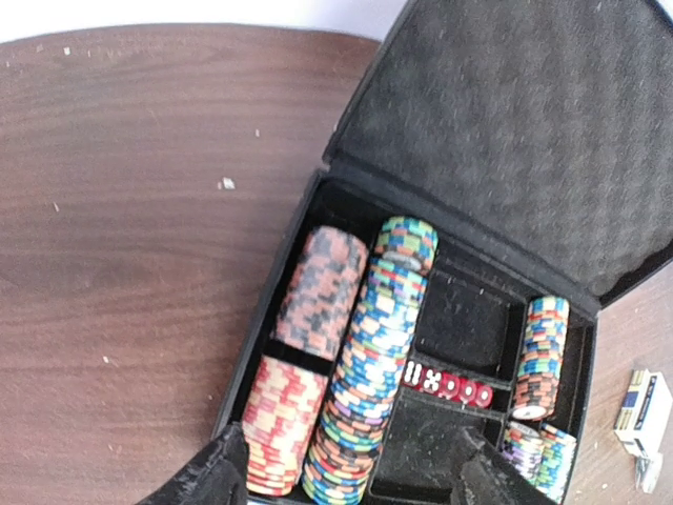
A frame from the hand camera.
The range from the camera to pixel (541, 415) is 22.8 cm.
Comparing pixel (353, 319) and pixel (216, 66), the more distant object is pixel (216, 66).
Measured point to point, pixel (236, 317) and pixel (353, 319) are 7.4 cm apart.
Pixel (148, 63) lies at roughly 23.3 cm from the camera.
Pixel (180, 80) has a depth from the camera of 23.8 cm.
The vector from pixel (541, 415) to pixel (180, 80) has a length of 38.8 cm.
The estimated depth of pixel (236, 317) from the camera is 21.3 cm.
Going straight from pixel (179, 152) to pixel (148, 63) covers 9.9 cm.
